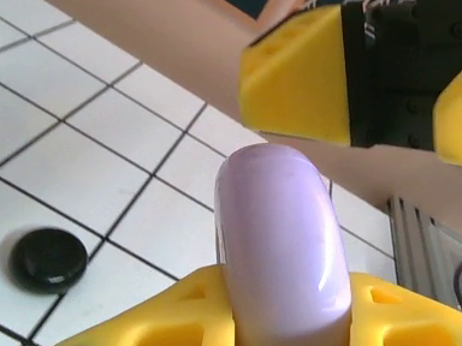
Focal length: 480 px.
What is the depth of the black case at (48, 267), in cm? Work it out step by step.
Physical span: about 4.5 cm
Endpoints: (48, 227), (48, 293)
Span in pixels = 293 - 227 = 66 px
Distance from the camera = focal length * physical span / span in pixels = 480 * 4.5 / 66 = 32.7 cm
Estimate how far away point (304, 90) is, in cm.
17.5
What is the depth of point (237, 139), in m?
0.605
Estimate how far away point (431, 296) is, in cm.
56.6
